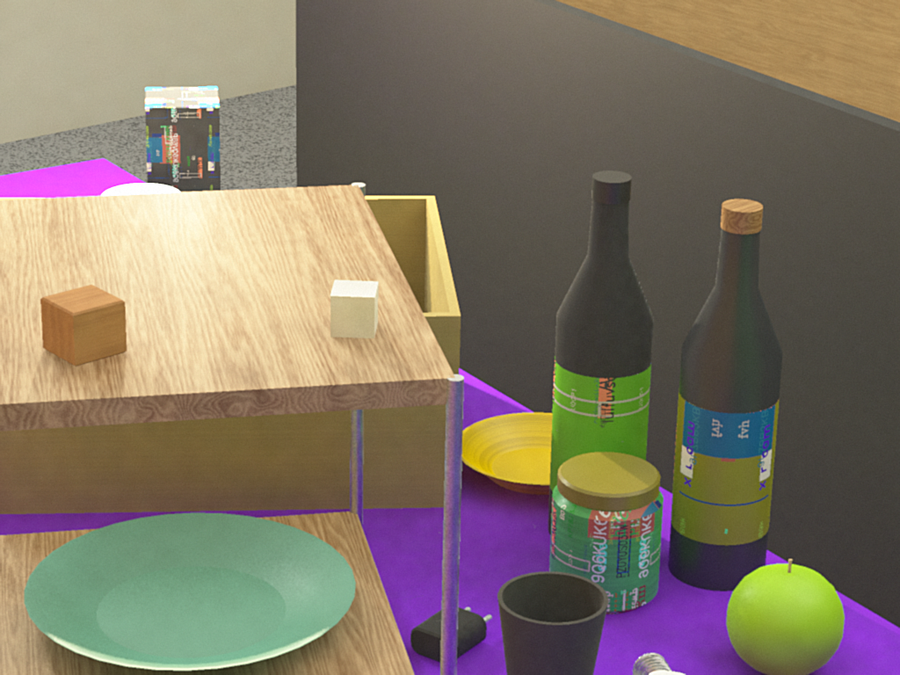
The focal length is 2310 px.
[request] Along the viewing direction, how far away is the block at 354,308? A rough figure will do.
[reply] 1.5 meters.
[request] Along the viewing direction, how far away is the plug at 431,634? A rough figure will do.
[reply] 1.7 meters.
[request] Report the point-to-point distance between the point at 113,397 and the plug at 431,634. A rough figure will do.
[reply] 0.4 meters.
